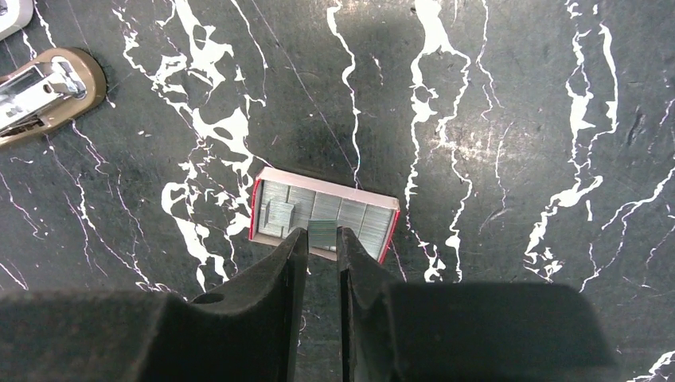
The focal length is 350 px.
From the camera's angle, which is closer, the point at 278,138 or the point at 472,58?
the point at 472,58

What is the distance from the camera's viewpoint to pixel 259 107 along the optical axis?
15.9 centimetres

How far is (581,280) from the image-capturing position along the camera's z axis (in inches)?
7.00

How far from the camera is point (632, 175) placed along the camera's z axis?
153 millimetres

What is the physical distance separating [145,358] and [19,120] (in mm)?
181

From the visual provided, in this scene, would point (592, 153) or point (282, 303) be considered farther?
point (592, 153)

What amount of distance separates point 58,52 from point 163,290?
13.8 cm

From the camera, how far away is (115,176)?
0.183 m

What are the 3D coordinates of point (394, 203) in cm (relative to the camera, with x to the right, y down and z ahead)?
(2.7, 0.4, 16.6)

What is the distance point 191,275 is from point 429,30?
0.182m

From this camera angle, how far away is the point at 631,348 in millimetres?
192

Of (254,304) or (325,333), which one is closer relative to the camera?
(254,304)

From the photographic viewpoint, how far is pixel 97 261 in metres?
0.210

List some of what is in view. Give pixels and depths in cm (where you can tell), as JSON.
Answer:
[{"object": "short staple strip", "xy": [324, 229]}, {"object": "open red-edged staple tray", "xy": [350, 215], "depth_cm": 17.3}]

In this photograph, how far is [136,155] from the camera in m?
0.177

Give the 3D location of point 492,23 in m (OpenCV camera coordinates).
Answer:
(0.061, -0.067, 0.135)

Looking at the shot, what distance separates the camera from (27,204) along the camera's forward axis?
0.649 feet

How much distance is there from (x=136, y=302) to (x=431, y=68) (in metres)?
0.141
